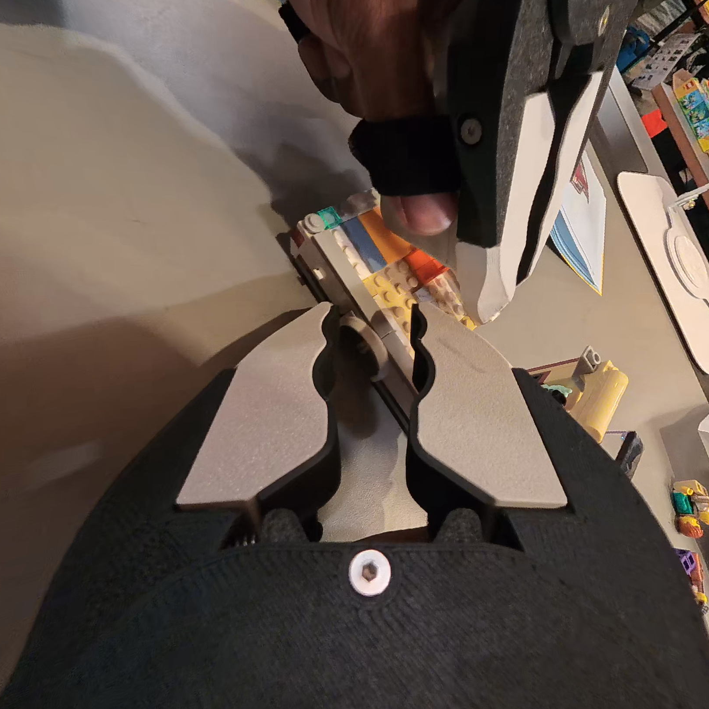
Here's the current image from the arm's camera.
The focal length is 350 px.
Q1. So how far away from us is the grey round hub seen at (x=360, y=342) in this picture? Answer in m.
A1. Roughly 0.15 m

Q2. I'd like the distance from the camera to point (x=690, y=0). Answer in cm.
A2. Roughly 243 cm

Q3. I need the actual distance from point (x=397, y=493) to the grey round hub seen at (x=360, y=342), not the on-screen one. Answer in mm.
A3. Roughly 67 mm

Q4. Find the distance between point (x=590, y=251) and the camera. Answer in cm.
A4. Roughly 27 cm

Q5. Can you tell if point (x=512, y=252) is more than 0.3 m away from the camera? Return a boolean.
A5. False

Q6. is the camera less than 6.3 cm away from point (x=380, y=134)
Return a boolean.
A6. False

